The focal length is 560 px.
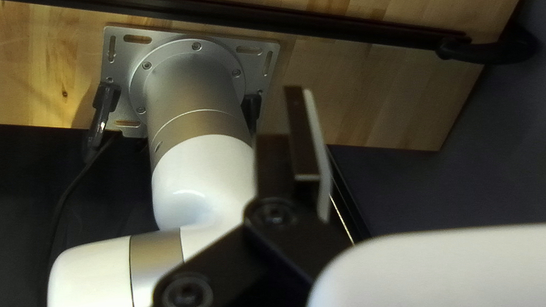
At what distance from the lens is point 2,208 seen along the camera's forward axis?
80.5cm

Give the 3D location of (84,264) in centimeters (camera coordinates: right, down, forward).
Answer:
(-12.1, 7.1, 35.8)

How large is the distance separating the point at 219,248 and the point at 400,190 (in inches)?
31.38

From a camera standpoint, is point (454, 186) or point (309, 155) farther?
point (454, 186)

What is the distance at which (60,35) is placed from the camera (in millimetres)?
537

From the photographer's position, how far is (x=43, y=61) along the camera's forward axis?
0.551 meters

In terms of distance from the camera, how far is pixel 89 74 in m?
0.573

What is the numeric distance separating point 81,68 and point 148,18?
0.090m

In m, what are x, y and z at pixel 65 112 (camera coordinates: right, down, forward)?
(-0.227, -0.045, 0.596)

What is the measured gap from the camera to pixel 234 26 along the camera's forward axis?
1.850ft

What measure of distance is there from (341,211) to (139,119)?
0.504 metres

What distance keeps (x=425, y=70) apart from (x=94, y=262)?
0.469 m

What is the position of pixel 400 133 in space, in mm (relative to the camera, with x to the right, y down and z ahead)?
(163, -27, 738)

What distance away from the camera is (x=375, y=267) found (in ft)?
0.248

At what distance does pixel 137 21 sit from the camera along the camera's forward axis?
1.794 feet

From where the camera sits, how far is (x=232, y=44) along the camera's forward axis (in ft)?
1.928

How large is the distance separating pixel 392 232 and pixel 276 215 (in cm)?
81.7

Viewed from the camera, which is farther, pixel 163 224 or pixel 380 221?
pixel 380 221

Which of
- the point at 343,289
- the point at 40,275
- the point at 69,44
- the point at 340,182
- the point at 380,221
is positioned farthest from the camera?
the point at 340,182

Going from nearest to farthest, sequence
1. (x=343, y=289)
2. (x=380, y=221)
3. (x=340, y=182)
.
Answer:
(x=343, y=289) → (x=380, y=221) → (x=340, y=182)

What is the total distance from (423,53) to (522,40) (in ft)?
0.347

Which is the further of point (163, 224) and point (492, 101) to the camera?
point (492, 101)

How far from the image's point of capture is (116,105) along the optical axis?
587mm
